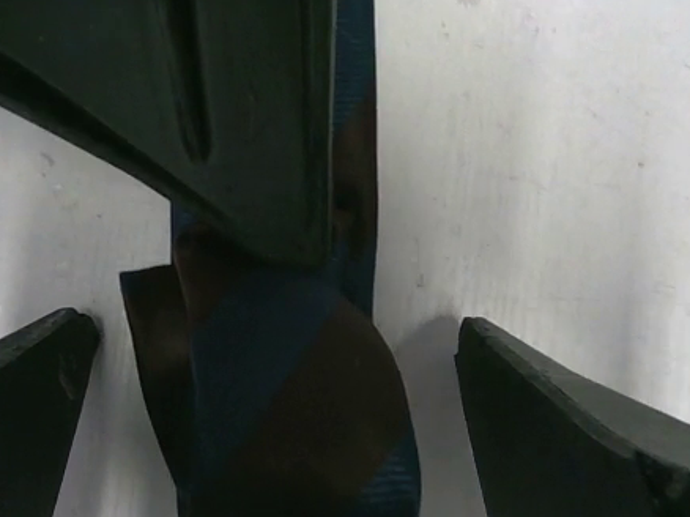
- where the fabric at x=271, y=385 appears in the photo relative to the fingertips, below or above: below
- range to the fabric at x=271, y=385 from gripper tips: 3.3 centimetres
